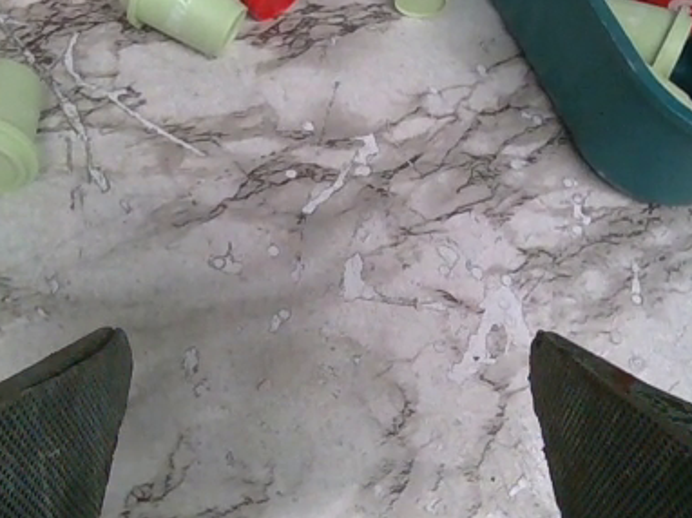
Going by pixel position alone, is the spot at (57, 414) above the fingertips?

No.

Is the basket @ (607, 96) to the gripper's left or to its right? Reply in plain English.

With respect to the fingers, the basket @ (607, 96) is located on the right.

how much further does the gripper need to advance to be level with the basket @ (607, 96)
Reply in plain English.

The gripper's remaining advance to be level with the basket @ (607, 96) is 13.3 cm.

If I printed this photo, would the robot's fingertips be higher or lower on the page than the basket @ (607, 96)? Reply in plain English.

In the photo, the robot's fingertips appear lower than the basket @ (607, 96).

